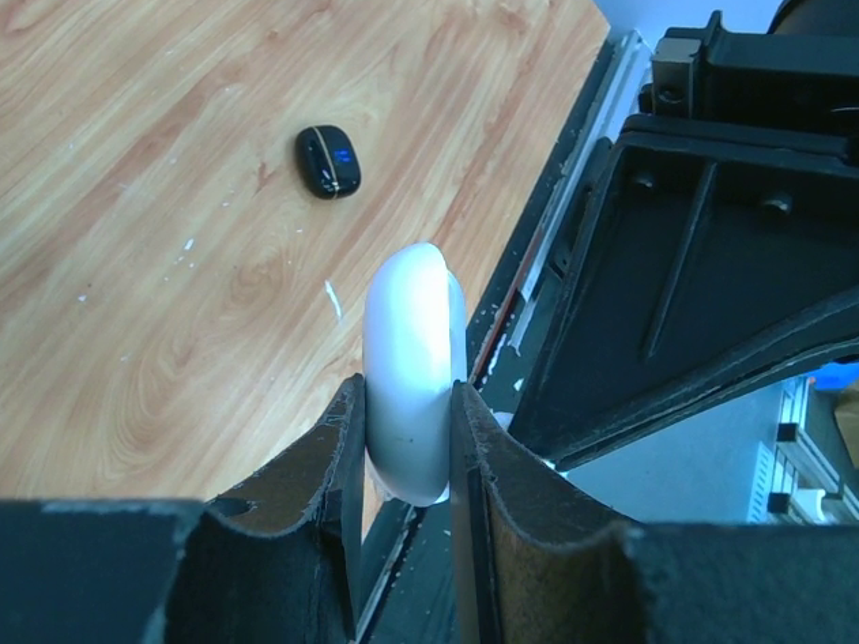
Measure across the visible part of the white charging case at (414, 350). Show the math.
Actual span: about 6.4 cm
Edges: (411, 246), (419, 507)
Span in the image = sqrt((419 - 411)^2 + (507 - 246)^2) = 261 px
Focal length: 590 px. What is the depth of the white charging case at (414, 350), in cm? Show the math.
Distance = focal length * actual span / span in the image = 590 * 6.4 / 261 = 14.5 cm
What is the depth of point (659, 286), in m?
0.142
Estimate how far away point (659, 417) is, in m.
0.139
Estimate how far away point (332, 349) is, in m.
0.419
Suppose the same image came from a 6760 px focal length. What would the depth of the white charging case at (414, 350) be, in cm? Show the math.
Distance = focal length * actual span / span in the image = 6760 * 6.4 / 261 = 165.8 cm
